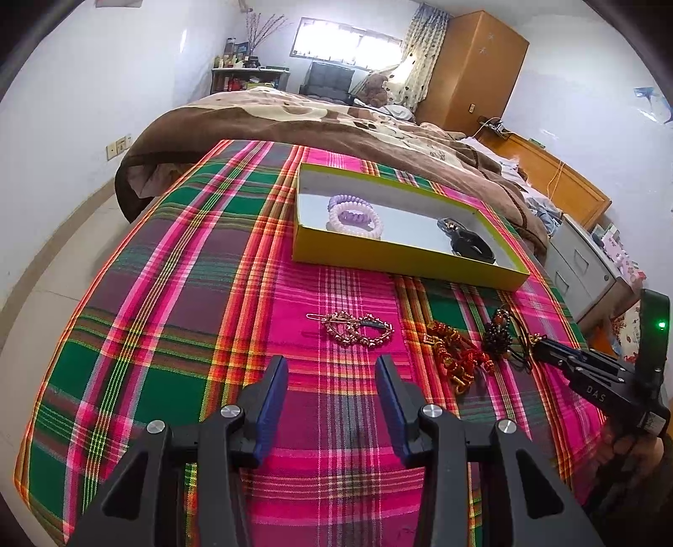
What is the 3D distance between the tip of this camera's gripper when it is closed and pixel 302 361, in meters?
0.029

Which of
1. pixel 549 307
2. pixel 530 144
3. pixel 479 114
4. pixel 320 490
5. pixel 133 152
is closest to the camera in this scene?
pixel 320 490

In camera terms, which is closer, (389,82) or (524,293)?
(524,293)

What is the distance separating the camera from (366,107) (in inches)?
81.11

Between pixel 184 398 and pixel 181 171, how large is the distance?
819mm

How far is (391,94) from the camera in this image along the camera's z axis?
2160 millimetres

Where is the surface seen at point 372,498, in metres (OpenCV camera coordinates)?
(0.020, 0.106, 0.102)

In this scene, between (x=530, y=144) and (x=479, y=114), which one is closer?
(x=530, y=144)

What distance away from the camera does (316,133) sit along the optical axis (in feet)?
2.343

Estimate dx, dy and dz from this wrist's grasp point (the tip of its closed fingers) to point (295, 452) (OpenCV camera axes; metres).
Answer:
(-0.019, 0.046, -0.017)

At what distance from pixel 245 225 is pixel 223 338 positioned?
120 millimetres

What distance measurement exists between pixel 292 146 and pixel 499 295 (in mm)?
408

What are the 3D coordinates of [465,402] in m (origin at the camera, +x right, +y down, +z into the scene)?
(0.094, 0.077, 0.155)

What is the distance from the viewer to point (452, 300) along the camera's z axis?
0.746 feet

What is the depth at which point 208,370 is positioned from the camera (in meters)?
0.130

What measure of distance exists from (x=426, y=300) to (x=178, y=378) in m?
0.199

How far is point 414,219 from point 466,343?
192 mm

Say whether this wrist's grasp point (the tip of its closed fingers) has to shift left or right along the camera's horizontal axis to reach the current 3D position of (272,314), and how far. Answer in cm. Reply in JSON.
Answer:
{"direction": "left", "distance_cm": 4.0}

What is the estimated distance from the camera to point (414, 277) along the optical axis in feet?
0.772

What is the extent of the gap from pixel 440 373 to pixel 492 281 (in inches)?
5.76

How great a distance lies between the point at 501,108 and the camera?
1555 mm

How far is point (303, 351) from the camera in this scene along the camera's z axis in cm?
15.7

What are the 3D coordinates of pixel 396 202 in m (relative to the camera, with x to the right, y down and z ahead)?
(0.085, -0.124, 0.327)

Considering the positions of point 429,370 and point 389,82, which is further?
point 389,82

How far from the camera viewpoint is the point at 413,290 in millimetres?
222

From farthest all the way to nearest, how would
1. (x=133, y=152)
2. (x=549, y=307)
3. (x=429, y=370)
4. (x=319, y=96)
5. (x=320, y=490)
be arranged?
(x=319, y=96)
(x=133, y=152)
(x=549, y=307)
(x=429, y=370)
(x=320, y=490)

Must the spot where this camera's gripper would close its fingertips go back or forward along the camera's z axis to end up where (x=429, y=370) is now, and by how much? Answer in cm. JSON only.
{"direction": "forward", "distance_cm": 3.7}
